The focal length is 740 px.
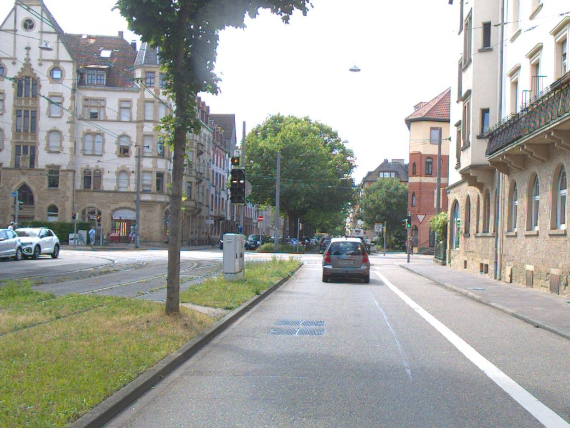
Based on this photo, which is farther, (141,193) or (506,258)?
(141,193)

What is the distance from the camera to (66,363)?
8525 mm

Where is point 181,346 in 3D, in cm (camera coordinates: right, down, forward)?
(-135, 166, 991)

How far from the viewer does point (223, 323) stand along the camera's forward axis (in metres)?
12.8

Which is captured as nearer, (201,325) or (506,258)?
(201,325)

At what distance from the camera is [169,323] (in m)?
11.7

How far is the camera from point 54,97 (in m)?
79.3

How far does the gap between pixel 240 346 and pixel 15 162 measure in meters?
73.9

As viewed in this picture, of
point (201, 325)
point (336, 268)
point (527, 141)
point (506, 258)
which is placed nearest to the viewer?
point (201, 325)

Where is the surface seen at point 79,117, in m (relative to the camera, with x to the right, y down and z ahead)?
(-21.36, -9.60, 80.23)

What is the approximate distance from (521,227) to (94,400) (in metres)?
22.1

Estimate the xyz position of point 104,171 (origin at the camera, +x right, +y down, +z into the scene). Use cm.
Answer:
(-1883, -426, 8006)

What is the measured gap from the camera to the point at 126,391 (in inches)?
277

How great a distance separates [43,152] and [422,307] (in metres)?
68.2

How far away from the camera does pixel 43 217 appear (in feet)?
259

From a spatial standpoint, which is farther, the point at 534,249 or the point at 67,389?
the point at 534,249

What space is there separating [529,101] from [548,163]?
3.34 meters

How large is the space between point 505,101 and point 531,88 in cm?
388

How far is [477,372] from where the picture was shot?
28.4ft

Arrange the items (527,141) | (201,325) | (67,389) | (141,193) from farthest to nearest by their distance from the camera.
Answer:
(141,193)
(527,141)
(201,325)
(67,389)

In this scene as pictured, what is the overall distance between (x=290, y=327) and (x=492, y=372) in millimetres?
4921

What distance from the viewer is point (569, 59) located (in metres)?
21.1

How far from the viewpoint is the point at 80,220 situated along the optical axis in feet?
262
